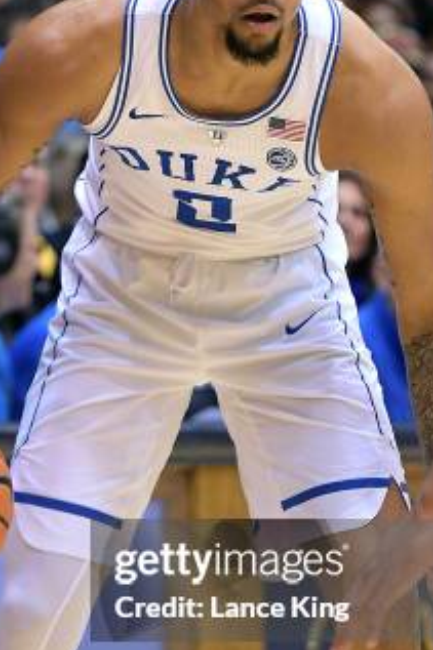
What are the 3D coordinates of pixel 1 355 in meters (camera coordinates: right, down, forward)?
(-0.66, 0.09, 12.46)

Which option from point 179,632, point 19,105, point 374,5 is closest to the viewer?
point 19,105

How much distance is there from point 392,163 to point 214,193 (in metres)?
0.41

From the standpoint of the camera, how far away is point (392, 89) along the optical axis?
27.8 ft

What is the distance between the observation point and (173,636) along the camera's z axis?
457 inches

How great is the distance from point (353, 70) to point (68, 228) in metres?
5.26

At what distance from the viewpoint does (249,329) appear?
877cm

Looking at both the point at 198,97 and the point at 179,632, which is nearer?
the point at 198,97

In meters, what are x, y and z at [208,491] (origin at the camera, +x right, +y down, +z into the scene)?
(-0.02, 0.48, 11.76)

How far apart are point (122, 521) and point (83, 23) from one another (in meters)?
1.08

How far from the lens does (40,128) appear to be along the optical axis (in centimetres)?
843

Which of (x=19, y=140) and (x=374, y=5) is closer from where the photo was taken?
(x=19, y=140)

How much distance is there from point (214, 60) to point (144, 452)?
908 millimetres

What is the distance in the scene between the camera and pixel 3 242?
12.6m

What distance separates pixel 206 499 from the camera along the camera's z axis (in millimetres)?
11745

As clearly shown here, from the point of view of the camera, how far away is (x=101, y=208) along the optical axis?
905 cm

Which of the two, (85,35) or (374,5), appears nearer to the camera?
(85,35)

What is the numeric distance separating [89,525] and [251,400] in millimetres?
585

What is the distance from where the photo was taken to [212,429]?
11.8 metres

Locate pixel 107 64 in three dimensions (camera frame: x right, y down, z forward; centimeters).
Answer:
(-22, -54, 842)

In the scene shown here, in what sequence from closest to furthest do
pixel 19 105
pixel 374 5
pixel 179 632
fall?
pixel 19 105, pixel 179 632, pixel 374 5

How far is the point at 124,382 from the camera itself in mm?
8748

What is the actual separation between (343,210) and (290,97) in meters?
5.51
